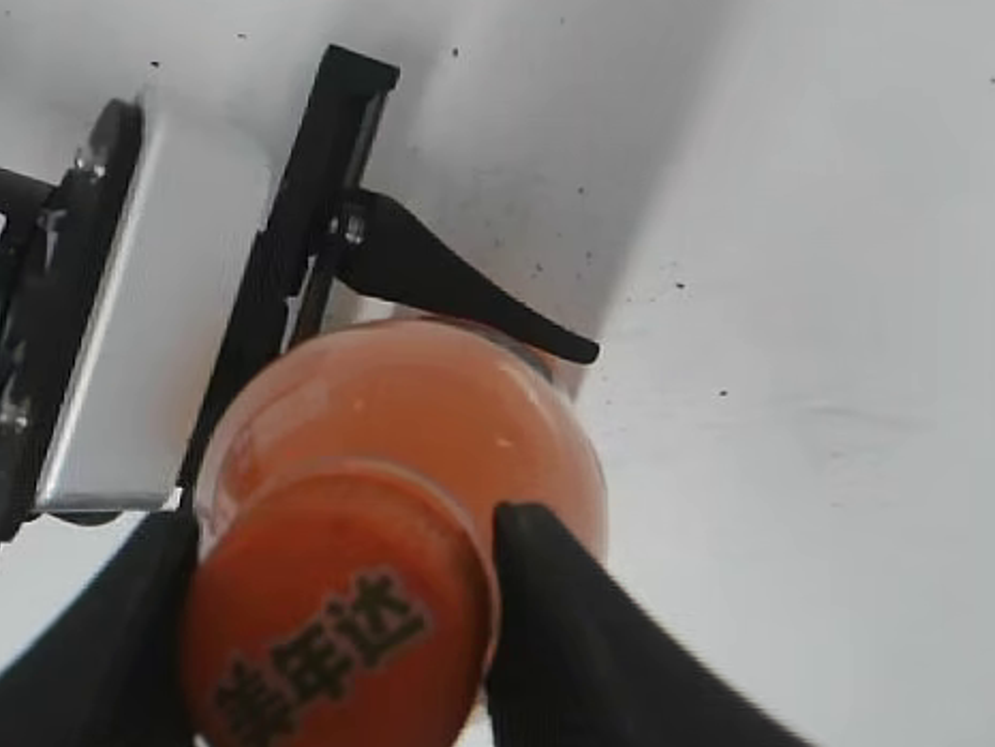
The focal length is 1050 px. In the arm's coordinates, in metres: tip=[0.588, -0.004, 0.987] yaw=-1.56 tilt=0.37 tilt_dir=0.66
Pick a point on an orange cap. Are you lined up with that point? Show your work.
Orange cap: pixel (343, 608)
Going straight down, the gripper lands at: (350, 586)
Error right in the image ≈ 0.006 m
Error up in the image ≈ 0.008 m, ignoring height (the point only appears below the landing spot because of the viewpoint)
Image right, in the arm's axes = (cos(yaw), sin(yaw)) = (cos(-1.56), sin(-1.56)) = (0.011, -1.000)
Image up, in the arm's axes = (-sin(yaw), cos(yaw)) = (1.000, 0.011)
Move = error right × image right + error up × image up = 0.006 × (0.011, -1.000) + 0.008 × (1.000, 0.011) = (0.008, -0.006) m
Target = tip + move = (0.588, -0.004) + (0.008, -0.006) = (0.596, -0.010) m
Distance to move = √(0.008² + (-0.006)²) = 0.010 m
Lined up (within 0.02 m)? 0.010 < 0.02, so yes
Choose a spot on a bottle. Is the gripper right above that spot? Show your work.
Bottle: pixel (351, 427)
Going straight down, the gripper lands at: (350, 586)
Error right in the image ≈ 0.000 m
Error up in the image ≈ 0.018 m
Image right, in the arm's axes = (cos(yaw), sin(yaw)) = (cos(-1.56), sin(-1.56)) = (0.011, -1.000)
Image up, in the arm's axes = (-sin(yaw), cos(yaw)) = (1.000, 0.011)
Move = error right × image right + error up × image up = 0.000 × (0.011, -1.000) + 0.018 × (1.000, 0.011) = (0.018, 0.000) m
Target = tip + move = (0.588, -0.004) + (0.018, 0.000) = (0.606, -0.004) m
Distance to move = √(0.018² + 0.000²) = 0.018 m
Lined up (within 0.02 m)? 0.018 < 0.02, so yes
